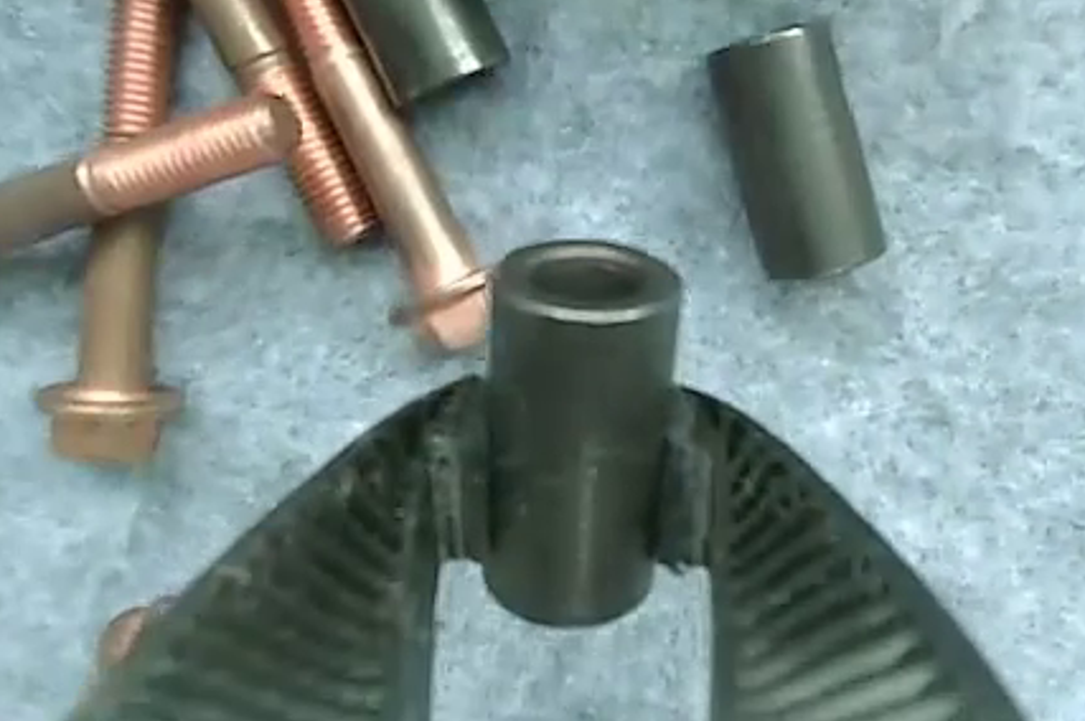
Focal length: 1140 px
So how long's the black sleeve near [585, 417] (cm)? Roughly is fine.
Answer: Approximately 4cm
What's the range from the camera to the black sleeve near [585, 417] (cm)? Roughly is fine.
Answer: Approximately 11cm
